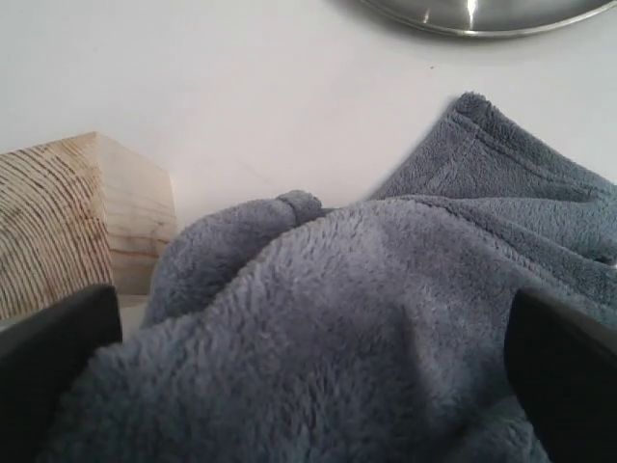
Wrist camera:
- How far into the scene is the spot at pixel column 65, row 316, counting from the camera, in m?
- The spot at pixel column 65, row 316 sits about 0.097 metres away.
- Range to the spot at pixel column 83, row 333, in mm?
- The depth is 103 millimetres.
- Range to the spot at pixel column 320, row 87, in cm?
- That's 30.3 centimetres.
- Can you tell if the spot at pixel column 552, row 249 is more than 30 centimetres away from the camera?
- no
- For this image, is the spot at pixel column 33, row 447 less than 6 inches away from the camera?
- yes
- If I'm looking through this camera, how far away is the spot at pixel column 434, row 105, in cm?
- The depth is 29.2 centimetres.
